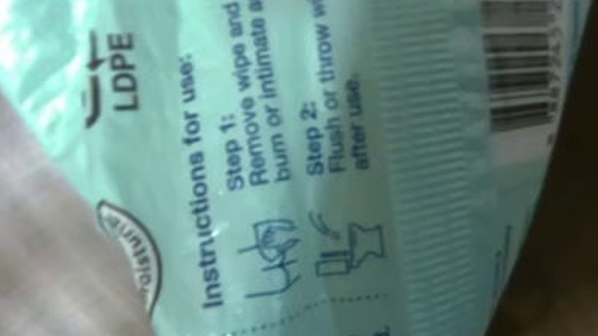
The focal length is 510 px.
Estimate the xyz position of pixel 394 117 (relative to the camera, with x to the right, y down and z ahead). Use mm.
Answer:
(12, -6, 64)

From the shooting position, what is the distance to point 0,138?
9.6 centimetres

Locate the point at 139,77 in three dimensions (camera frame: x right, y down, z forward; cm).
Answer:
(-2.0, -1.1, 6.6)

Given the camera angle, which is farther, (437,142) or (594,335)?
(594,335)

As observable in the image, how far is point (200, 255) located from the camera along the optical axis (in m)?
0.063

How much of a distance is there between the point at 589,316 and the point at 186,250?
0.101 m

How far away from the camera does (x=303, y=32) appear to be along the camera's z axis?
0.064m

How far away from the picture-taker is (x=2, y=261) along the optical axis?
0.102 m

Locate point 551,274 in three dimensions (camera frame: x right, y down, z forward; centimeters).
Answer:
(5.8, 2.5, 11.1)

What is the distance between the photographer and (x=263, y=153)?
2.48 inches

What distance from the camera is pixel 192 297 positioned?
6.4 centimetres

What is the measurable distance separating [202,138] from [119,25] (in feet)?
0.060

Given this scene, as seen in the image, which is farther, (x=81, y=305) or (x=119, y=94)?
(x=81, y=305)

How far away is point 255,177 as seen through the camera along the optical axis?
0.063 metres

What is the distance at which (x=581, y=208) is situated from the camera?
107 mm

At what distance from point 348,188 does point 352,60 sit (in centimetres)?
1.6

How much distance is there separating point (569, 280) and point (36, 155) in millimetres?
114

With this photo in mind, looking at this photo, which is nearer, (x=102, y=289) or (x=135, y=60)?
(x=135, y=60)

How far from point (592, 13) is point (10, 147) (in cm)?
11.3

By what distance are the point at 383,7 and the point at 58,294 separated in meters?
0.083

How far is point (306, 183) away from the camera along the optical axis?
0.063 m
